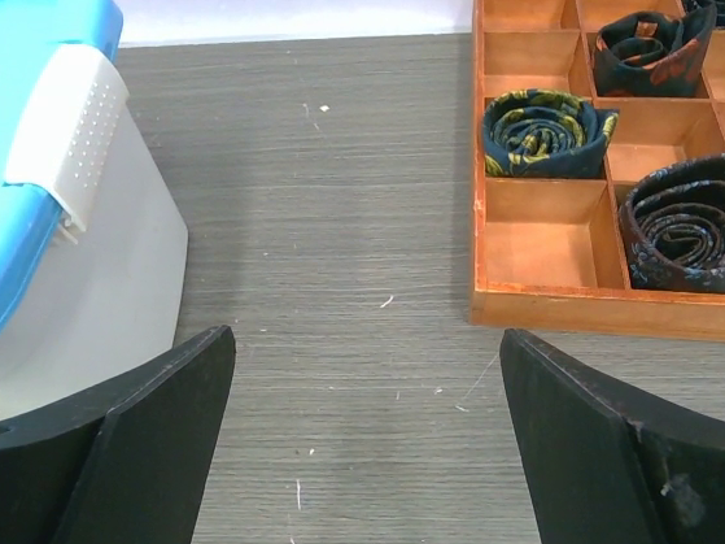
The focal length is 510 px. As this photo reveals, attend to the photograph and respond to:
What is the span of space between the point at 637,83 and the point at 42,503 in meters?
0.418

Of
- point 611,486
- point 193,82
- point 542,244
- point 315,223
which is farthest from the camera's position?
point 193,82

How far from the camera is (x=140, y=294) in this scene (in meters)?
0.308

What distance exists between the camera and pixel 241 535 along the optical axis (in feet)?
0.942

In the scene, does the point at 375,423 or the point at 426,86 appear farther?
the point at 426,86

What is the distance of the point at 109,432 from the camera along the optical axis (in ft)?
0.267

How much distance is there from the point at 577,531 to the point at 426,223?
30.9cm

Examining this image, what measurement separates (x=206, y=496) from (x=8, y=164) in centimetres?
20.7

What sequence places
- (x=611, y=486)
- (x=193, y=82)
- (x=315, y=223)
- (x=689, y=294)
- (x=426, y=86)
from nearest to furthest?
(x=611, y=486) → (x=689, y=294) → (x=315, y=223) → (x=426, y=86) → (x=193, y=82)

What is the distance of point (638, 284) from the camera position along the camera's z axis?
0.303 m

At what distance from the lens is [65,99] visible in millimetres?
217

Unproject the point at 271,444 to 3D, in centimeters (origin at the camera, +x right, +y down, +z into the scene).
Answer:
(-5.6, 10.6, 31.3)

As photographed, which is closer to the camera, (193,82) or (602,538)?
(602,538)

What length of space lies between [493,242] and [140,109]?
35.7 cm

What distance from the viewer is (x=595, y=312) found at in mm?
307

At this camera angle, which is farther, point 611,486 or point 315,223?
point 315,223

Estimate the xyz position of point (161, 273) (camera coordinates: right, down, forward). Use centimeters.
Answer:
(-13.3, 0.1, 34.0)

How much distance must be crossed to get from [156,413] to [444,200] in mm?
331

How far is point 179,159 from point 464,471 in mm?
346

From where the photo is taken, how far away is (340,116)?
0.462m

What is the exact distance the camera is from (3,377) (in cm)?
20.4

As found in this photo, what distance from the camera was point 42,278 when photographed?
21.5 centimetres

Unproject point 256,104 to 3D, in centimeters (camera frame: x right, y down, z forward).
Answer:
(-9.9, -15.7, 48.1)
